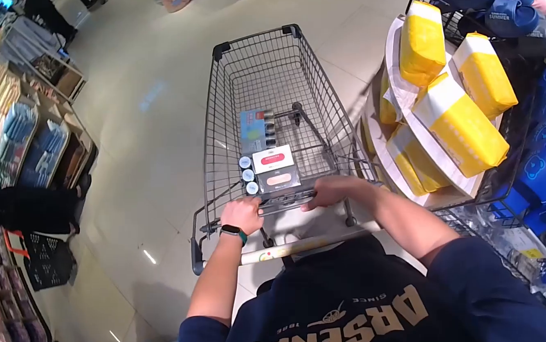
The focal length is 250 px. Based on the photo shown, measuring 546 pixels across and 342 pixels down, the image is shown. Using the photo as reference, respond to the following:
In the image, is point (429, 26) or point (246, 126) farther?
point (246, 126)

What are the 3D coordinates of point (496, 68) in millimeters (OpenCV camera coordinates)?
(498, -253, 370)

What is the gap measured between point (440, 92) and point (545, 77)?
32.8cm

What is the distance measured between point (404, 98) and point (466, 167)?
0.209 meters

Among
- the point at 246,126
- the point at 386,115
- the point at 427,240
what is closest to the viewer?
the point at 427,240

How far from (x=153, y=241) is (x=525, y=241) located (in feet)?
5.968

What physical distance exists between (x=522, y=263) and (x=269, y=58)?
130.4cm

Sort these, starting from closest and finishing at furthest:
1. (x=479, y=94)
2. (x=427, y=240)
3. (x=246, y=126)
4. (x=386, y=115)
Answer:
(x=427, y=240) < (x=479, y=94) < (x=386, y=115) < (x=246, y=126)

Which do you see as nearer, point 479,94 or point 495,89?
point 495,89

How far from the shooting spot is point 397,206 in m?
0.391

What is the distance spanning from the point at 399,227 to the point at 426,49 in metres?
0.384

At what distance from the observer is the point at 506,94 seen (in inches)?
13.95

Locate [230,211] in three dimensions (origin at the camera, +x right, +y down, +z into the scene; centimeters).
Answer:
(-10.1, 9.2, 57.3)

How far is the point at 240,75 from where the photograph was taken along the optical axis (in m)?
1.102

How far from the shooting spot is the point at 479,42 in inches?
15.55

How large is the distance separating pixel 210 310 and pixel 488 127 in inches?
24.13

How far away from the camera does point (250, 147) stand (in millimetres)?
1080

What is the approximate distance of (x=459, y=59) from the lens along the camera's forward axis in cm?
46.1

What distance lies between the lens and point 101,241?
4.993 ft

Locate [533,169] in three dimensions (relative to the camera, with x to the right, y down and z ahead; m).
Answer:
(0.463, -0.011, 0.269)

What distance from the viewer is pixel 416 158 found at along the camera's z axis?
60.0cm

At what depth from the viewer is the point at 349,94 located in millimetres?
1556
